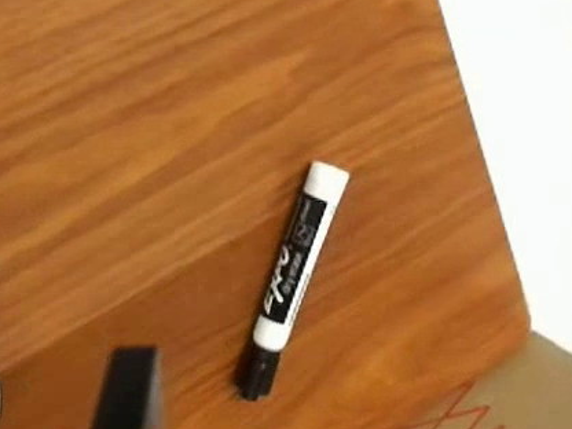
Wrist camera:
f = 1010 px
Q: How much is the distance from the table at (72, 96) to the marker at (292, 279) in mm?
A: about 136 millimetres
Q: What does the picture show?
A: A white and black Expo dry erase marker lies on a wooden surface with a rounded corner, with a blurry dark object at the bottom edge.
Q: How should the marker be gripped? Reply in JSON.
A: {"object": "marker", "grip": "across the middle of the barrel", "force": "gentle", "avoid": "pulling on the cap"}
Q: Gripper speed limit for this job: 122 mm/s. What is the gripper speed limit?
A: The gripper speed limit is 122 mm/s.
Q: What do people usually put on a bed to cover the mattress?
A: A fitted sheet
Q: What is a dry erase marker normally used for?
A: It is used for writing on whiteboards in ink that can be wiped off.
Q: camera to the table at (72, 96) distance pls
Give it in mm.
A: about 429 millimetres
